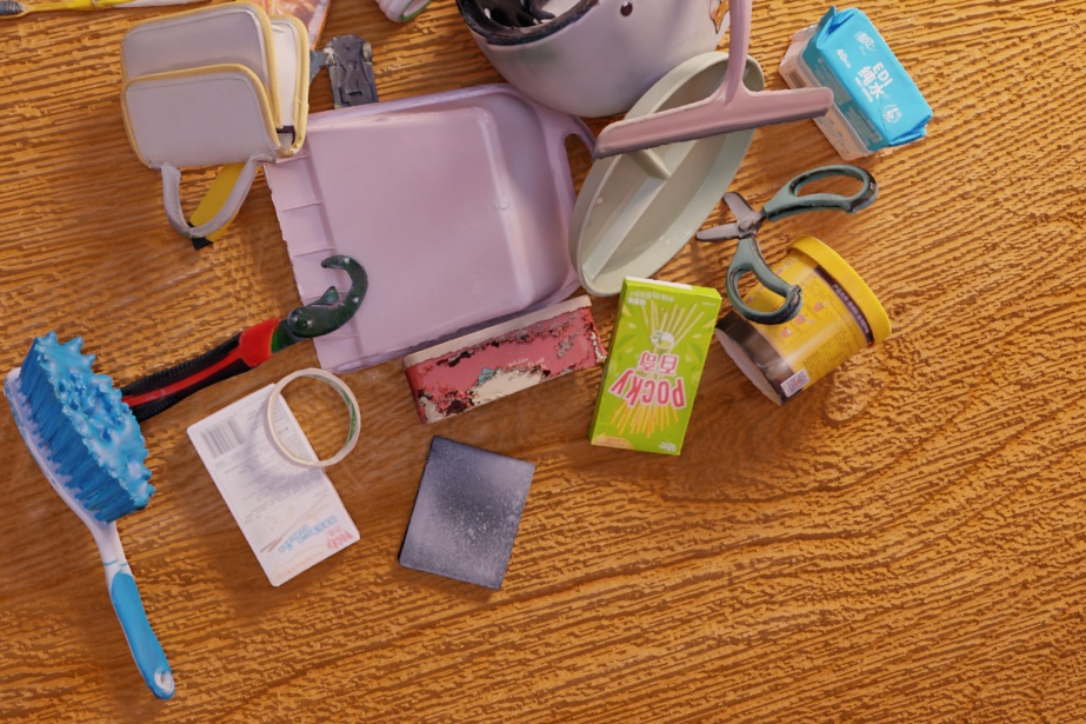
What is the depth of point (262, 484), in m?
0.923
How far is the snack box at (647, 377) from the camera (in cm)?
95.6
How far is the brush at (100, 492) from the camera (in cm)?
89.9
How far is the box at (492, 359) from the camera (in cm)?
93.2
